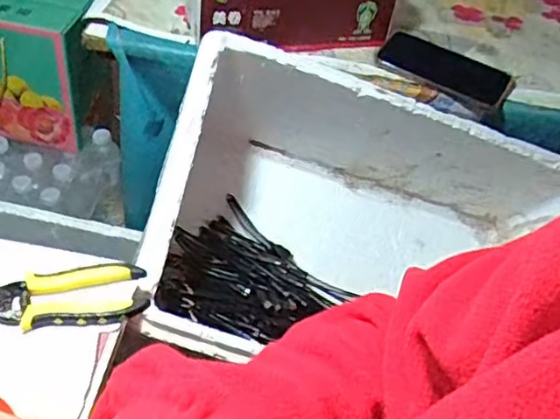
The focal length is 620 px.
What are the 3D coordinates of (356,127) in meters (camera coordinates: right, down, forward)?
(0.094, -0.103, 0.779)

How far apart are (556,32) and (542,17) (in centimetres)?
3.9

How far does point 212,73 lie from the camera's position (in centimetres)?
66.0

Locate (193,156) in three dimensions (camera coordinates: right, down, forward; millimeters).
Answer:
(-88, -54, 616)

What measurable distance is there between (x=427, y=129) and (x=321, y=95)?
0.441 ft

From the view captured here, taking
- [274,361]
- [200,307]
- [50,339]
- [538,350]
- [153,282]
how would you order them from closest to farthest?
[538,350] < [274,361] < [50,339] < [153,282] < [200,307]

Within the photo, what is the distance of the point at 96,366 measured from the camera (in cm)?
48.9

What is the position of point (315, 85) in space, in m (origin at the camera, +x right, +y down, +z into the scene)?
(0.040, -0.143, 0.710)

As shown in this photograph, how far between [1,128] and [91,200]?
7.97 inches

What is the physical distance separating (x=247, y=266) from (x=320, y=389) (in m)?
0.393

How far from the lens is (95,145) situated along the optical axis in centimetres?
109.8

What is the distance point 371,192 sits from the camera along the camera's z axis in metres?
0.904

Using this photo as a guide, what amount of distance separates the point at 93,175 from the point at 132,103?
1.051 feet

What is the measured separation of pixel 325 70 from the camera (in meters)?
0.711

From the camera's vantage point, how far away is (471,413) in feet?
0.827

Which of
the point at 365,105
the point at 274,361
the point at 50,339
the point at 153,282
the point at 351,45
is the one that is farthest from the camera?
the point at 351,45

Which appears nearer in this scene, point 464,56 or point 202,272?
point 202,272

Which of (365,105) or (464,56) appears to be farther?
(464,56)

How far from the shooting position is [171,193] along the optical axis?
60.4 centimetres

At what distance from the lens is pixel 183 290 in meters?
0.653

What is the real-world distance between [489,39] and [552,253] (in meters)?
0.680

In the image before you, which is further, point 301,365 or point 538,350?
point 301,365

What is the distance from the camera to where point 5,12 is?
0.902m
